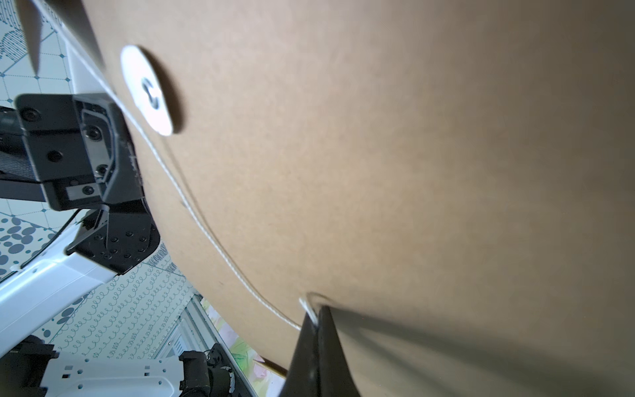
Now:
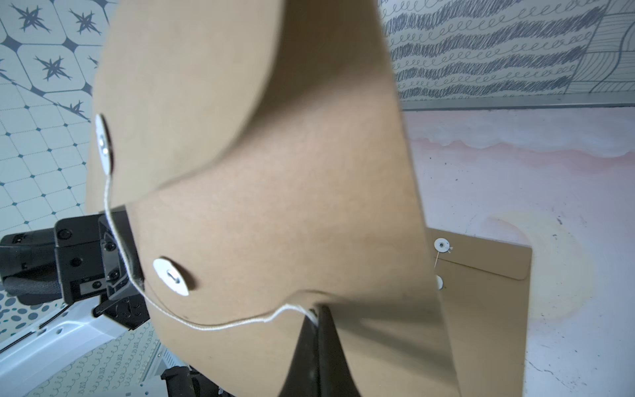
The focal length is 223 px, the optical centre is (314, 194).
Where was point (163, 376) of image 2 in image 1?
[181, 357]
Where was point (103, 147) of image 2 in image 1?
moved
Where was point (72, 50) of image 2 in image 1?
hidden
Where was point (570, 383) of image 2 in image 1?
out of view
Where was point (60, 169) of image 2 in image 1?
hidden
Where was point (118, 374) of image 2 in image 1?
[128, 354]
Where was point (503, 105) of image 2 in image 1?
hidden
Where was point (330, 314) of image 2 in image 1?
on the gripper
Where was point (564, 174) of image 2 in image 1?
out of view
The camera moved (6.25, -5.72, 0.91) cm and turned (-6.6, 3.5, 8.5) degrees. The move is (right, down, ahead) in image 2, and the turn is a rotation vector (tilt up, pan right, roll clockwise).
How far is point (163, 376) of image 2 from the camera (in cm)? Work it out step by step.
Same point in image 1: (181, 357)
Lens distortion: small, but non-square pixels can throw off triangulation
Estimated depth ≈ 46.1 cm
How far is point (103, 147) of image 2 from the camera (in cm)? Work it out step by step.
Same point in image 1: it moved, so can't triangulate
Estimated depth ≈ 9.0 cm
